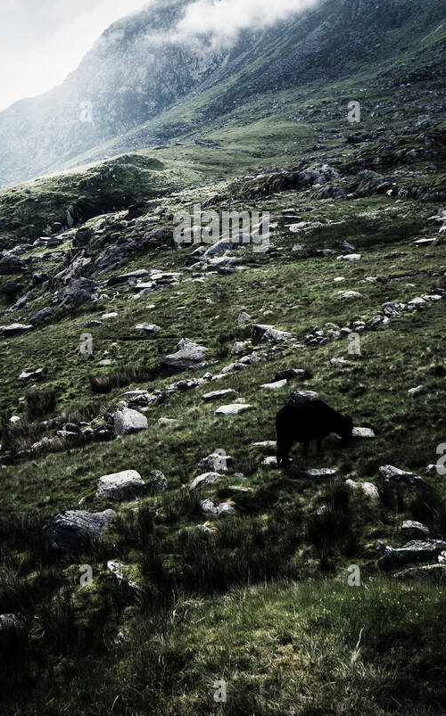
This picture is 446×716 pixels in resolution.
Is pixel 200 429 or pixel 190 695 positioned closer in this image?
pixel 190 695

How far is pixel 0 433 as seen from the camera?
19.4 metres

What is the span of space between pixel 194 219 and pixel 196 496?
46.2m

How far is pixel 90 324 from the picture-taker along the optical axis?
31859 millimetres

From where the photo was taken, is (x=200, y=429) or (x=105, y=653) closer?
(x=105, y=653)

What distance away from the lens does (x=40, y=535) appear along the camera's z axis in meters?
10.9

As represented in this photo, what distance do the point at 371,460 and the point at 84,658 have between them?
7654 mm

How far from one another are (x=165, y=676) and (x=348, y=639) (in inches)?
91.1

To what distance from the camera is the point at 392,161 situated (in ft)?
184

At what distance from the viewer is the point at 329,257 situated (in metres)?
36.1

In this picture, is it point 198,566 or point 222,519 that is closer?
point 198,566

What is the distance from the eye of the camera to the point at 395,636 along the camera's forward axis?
6.46m

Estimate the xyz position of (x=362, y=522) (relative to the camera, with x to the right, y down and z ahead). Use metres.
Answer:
(2.84, 3.17, 9.94)

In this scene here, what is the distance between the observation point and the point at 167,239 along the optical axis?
160ft

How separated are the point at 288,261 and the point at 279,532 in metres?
29.6

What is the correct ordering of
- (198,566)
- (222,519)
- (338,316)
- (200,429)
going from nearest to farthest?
(198,566), (222,519), (200,429), (338,316)

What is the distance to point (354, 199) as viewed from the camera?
49649 mm

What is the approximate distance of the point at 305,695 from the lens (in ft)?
18.9

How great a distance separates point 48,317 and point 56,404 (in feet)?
58.9

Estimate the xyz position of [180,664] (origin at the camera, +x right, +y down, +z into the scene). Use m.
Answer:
(-0.54, 3.75, 6.55)

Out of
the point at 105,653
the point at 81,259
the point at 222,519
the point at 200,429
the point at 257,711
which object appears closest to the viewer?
the point at 257,711

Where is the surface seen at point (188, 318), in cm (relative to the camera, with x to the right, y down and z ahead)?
(-219, -275, 2840)

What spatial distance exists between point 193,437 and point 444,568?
819 cm
